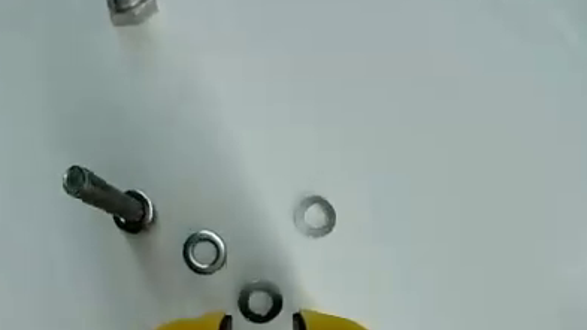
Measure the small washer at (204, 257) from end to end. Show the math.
Real size ≈ 2.0 cm
Endpoints: (204, 230), (204, 274)
Size in the image = 274 - 230 = 44 px
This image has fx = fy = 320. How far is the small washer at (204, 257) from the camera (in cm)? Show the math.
Distance = focal length × real size / size in the image = 320 × 2.0 / 44 = 14.5 cm
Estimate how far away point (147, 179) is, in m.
0.147
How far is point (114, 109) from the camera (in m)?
0.158
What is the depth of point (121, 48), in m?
0.170
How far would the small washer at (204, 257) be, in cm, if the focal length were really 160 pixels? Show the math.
Distance = focal length × real size / size in the image = 160 × 2.0 / 44 = 7.3 cm
